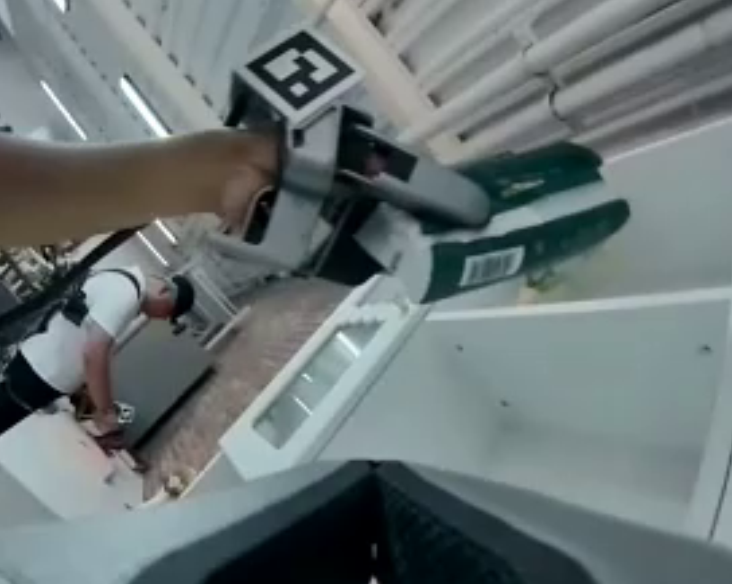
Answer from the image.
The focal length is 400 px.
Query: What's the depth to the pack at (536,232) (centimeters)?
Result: Around 24.9 centimeters.
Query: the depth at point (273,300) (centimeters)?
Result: Point (273,300) sits about 337.0 centimeters away.
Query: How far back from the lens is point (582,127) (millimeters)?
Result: I'd say 1174 millimeters.
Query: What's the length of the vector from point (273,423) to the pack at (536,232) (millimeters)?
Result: I'd say 528 millimeters.
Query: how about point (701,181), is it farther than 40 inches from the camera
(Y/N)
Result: N.
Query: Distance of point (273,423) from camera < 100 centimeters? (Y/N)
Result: Y.
